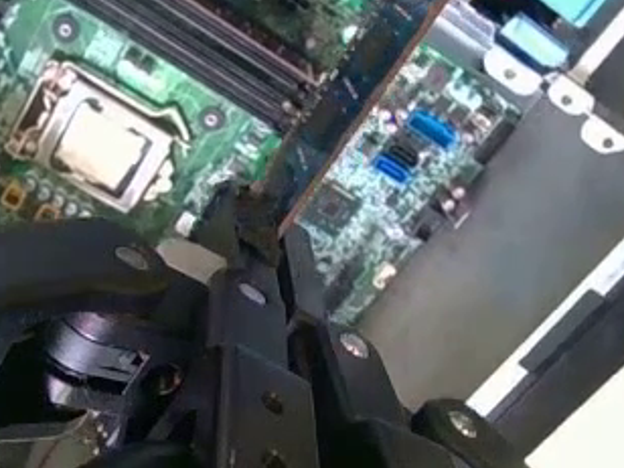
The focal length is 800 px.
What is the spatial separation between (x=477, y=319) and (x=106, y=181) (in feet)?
0.587

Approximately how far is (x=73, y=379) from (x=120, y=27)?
0.266 m

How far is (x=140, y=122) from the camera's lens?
36.2 cm

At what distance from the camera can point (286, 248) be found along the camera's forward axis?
15.3 cm

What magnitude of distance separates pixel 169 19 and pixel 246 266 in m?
0.229

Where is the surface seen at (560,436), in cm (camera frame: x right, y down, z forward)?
(14.7, 12.2, 48.9)

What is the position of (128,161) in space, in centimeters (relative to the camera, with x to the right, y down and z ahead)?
(-8.6, -3.4, 37.0)

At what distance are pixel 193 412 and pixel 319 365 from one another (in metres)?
0.035

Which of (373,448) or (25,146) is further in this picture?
(25,146)

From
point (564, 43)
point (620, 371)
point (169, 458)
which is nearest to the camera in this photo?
point (169, 458)

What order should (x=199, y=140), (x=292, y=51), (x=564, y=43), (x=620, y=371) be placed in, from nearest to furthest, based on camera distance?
(x=564, y=43), (x=620, y=371), (x=292, y=51), (x=199, y=140)

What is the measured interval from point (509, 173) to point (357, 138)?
0.227 ft

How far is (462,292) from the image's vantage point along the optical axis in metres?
0.349

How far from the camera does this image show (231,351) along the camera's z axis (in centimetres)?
9.9

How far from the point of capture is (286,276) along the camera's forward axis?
14.8 cm

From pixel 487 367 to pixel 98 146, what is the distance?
197mm

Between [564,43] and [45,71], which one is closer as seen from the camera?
[564,43]

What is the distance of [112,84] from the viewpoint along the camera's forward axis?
0.356 meters

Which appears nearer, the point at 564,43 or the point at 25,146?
the point at 564,43

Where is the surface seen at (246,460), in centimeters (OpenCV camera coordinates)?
(-0.7, 2.3, 7.9)

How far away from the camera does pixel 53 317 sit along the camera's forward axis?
94mm

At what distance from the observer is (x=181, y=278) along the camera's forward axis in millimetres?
123

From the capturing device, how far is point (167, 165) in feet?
1.226
